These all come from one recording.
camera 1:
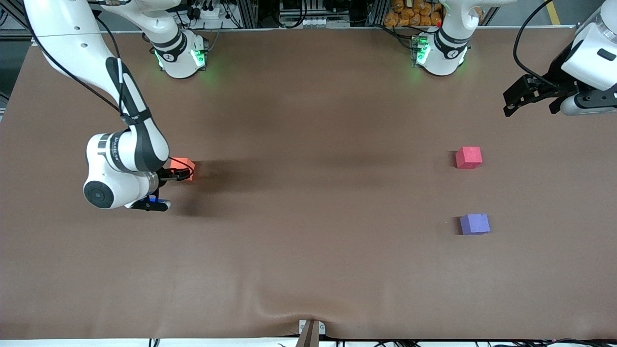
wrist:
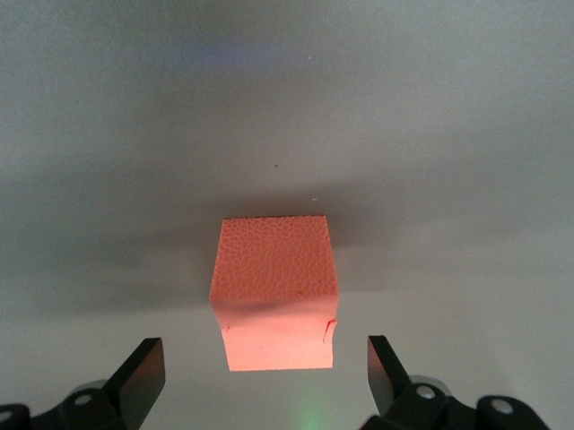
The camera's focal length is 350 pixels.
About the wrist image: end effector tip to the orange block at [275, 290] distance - 1 inch
